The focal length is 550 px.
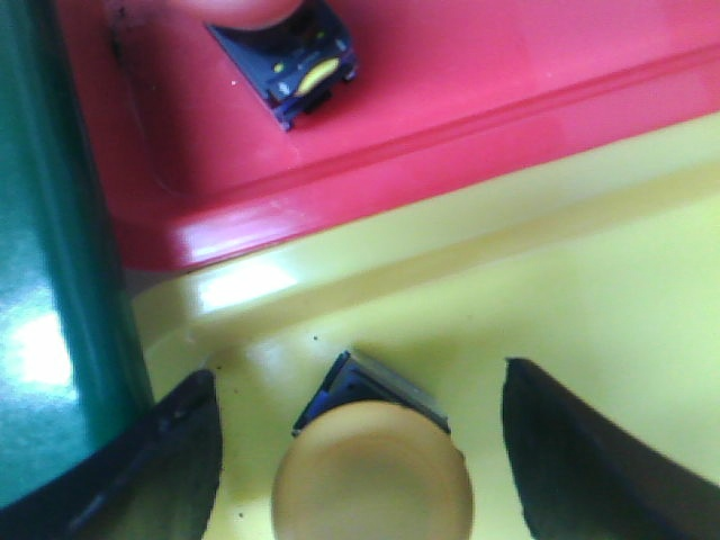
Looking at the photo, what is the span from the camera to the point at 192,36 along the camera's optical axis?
188mm

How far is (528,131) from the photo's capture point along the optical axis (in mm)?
157

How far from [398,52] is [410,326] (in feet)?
0.303

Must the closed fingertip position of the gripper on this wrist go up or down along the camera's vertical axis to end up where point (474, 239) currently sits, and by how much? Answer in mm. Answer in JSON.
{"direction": "up", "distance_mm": 37}

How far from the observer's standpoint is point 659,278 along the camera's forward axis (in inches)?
7.23

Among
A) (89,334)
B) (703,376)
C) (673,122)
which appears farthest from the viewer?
(703,376)

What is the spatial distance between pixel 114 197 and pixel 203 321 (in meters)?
0.041

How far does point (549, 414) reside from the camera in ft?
0.299

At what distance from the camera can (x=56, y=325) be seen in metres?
0.114

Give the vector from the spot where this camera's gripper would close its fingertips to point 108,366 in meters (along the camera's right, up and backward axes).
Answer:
(-0.055, 0.009, 0.000)

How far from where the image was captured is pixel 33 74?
0.389 ft

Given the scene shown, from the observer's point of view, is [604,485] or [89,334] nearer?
[604,485]

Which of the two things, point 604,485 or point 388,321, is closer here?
point 604,485

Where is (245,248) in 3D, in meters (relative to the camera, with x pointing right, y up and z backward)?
(-0.031, 0.002, -0.156)

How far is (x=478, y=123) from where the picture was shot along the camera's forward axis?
6.48 inches

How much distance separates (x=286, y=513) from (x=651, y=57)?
178mm

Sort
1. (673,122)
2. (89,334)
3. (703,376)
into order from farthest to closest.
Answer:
1. (703,376)
2. (673,122)
3. (89,334)

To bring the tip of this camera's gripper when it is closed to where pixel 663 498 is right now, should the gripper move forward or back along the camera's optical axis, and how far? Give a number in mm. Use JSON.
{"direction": "back", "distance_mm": 49}

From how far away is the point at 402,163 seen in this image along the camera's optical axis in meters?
0.157

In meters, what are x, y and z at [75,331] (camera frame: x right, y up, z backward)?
(-0.058, -0.015, -0.115)

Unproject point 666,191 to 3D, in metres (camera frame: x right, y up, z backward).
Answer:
(0.094, 0.020, -0.169)

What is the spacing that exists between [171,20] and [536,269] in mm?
148

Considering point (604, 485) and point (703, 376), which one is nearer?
point (604, 485)

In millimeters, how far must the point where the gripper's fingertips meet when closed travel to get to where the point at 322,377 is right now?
68

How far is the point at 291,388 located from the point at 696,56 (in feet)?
0.533

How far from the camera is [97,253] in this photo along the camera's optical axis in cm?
12.1

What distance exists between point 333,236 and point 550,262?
77 mm
